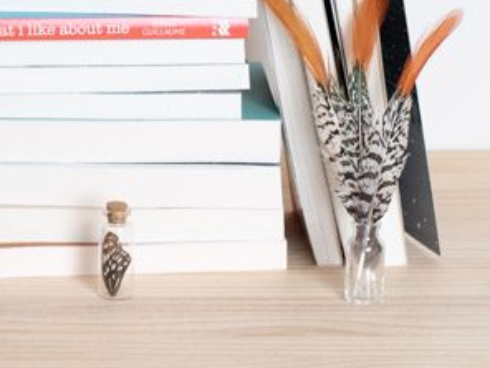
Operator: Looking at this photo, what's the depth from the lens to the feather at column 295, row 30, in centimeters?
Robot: That's 143.0 cm.
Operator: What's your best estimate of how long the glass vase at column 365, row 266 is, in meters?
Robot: It's about 0.049 m long.
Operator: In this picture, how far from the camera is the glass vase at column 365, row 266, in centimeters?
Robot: 138.2 cm, roughly.
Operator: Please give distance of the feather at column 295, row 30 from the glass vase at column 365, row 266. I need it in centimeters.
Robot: They're about 14.9 cm apart.
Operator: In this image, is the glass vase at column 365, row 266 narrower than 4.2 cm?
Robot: Yes
